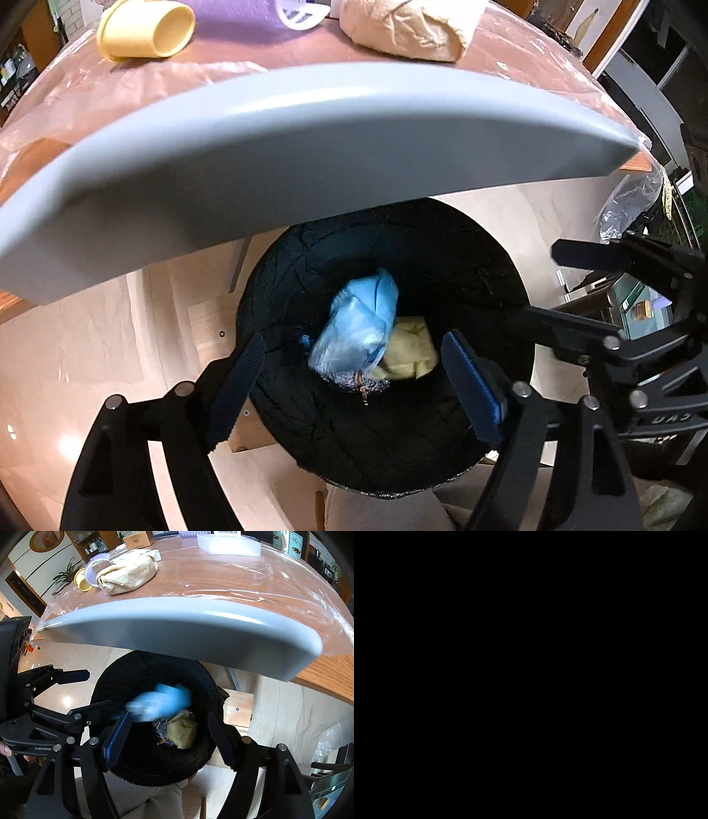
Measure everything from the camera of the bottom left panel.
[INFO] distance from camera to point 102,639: 9.1 cm
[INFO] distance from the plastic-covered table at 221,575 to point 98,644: 12.1 cm
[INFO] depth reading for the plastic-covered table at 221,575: 8.3 cm
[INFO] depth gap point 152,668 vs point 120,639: 18.5 cm
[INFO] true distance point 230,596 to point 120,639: 7.8 cm
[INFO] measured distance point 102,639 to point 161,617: 6.1 cm
